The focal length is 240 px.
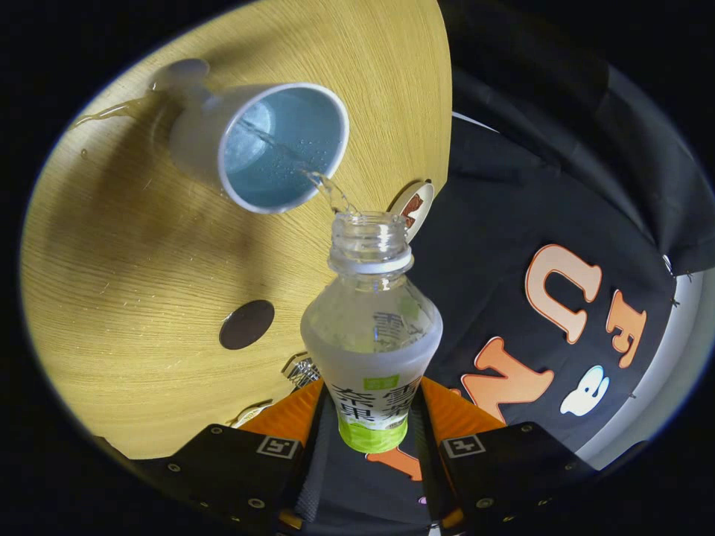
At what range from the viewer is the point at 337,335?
0.274 ft

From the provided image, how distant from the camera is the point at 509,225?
66.9 cm

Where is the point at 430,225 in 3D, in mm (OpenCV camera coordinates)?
(226, -152, 726)

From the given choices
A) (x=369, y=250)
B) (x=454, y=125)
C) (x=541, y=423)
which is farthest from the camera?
(x=454, y=125)

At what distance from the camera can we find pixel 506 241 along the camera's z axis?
655mm

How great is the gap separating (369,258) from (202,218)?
179 mm

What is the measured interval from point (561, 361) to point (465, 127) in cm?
104.2

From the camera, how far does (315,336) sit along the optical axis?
0.09m

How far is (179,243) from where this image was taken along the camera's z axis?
0.17 meters

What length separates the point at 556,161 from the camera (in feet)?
2.13

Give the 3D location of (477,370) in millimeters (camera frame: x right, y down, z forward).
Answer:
(323, 318, 550)

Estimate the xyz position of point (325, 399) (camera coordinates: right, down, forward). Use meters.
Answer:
(-0.019, 0.080, 0.111)

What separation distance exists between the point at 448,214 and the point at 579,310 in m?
0.58

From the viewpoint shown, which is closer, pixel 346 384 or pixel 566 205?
pixel 346 384

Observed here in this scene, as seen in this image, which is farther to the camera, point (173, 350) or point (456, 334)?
point (456, 334)

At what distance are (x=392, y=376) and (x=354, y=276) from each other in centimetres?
4.5

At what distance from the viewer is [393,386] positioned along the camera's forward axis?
8.8 cm

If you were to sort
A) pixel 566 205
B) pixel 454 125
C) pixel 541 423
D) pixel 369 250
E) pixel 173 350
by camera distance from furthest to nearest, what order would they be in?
pixel 454 125
pixel 566 205
pixel 541 423
pixel 173 350
pixel 369 250

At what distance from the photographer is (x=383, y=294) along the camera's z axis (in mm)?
87

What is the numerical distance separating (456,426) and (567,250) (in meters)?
0.85

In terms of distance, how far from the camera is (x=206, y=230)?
191mm

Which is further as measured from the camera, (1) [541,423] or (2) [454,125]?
(2) [454,125]

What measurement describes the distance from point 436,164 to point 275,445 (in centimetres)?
64.4
